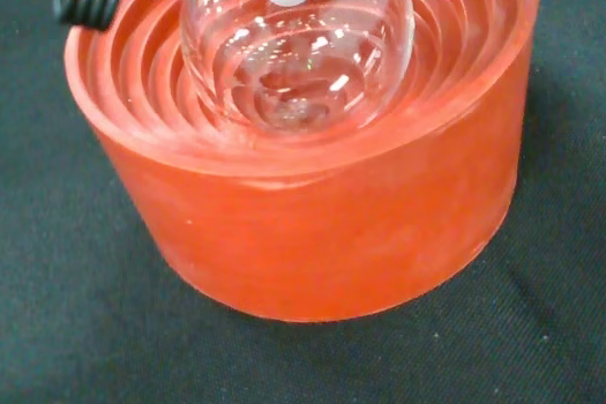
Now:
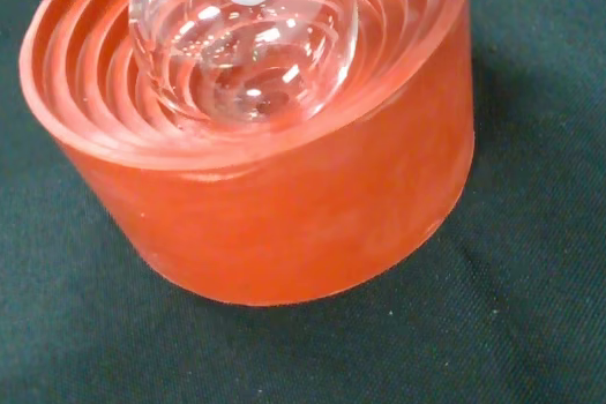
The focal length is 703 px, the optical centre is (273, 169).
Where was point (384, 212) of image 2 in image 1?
[438, 231]
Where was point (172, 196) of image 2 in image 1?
[228, 204]
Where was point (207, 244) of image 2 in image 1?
[255, 255]
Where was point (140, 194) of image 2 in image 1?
[192, 200]
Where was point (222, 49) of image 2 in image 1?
[276, 55]
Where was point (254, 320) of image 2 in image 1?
[292, 337]
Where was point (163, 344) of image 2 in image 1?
[195, 358]
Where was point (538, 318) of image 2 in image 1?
[592, 346]
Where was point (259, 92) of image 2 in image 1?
[305, 101]
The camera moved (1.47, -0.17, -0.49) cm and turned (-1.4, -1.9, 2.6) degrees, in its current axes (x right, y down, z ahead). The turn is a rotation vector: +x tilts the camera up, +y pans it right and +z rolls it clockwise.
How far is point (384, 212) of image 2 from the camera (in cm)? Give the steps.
Same point in image 1: (438, 231)
Lens distortion: small
Corrected for the turn = (438, 231) rotated by (1.4, 1.9, -2.6) degrees = (465, 206)
Parallax in x = 465 - 384 = 81 px
Pixels from centre = 465 - 273 = 192 px
Depth = (focal length · move right - pixels from centre · move ahead) / parallax = (703 · 1.47 - 192 · (-0.49)) / 81 = (1033.41 - (-94.08)) / 81 = 1127.49 / 81 = 13.9 cm
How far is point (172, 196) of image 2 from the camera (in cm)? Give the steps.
Same point in image 1: (228, 204)
Lens distortion: small
Corrected for the turn = (228, 204) rotated by (1.4, 1.9, -2.6) degrees = (253, 188)
Parallax in x = 253 - 172 = 81 px
Pixels from centre = 253 - 273 = -20 px
Depth = (focal length · move right - pixels from centre · move ahead) / parallax = (703 · 1.47 - (-20) · (-0.49)) / 81 = (1033.41 - 9.8) / 81 = 1023.61 / 81 = 12.6 cm
